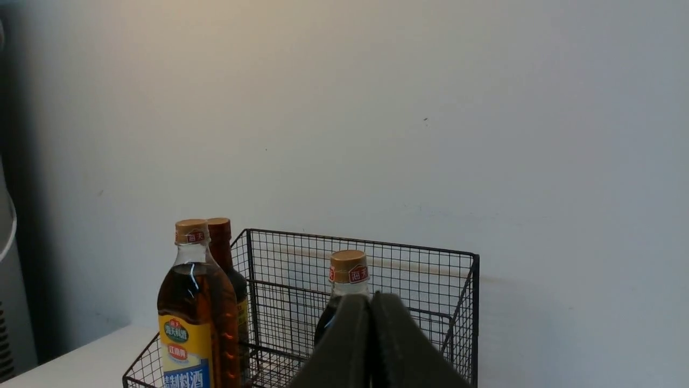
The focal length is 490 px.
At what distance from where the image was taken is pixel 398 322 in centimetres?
9.8

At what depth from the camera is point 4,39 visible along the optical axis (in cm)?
103.1

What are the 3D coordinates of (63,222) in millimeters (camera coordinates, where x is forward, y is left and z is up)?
(1076, 639, -44)

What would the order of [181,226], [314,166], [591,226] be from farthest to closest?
[314,166], [591,226], [181,226]

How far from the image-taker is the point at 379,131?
2.223 feet

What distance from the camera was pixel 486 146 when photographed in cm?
61.4

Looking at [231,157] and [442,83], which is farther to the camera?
[231,157]

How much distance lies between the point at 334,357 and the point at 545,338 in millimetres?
613

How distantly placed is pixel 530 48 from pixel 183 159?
59.7 centimetres

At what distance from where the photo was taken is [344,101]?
2.278 feet

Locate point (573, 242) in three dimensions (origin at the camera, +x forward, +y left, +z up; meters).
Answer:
(0.588, -0.261, -0.047)

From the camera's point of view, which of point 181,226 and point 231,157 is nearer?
point 181,226

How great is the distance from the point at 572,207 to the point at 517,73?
0.171 metres

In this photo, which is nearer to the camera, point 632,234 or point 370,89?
point 632,234

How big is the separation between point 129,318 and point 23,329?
0.236 metres

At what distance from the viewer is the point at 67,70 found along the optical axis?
0.968 meters

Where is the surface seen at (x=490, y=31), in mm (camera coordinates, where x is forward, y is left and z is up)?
(585, -162, 204)

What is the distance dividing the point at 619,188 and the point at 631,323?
0.527 feet

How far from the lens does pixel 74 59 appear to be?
95.2cm

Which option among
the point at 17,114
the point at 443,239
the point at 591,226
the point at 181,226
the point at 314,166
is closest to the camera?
the point at 181,226

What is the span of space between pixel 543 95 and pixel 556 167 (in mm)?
87

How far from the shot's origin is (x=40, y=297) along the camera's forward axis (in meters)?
1.177

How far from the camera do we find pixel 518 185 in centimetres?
60.5
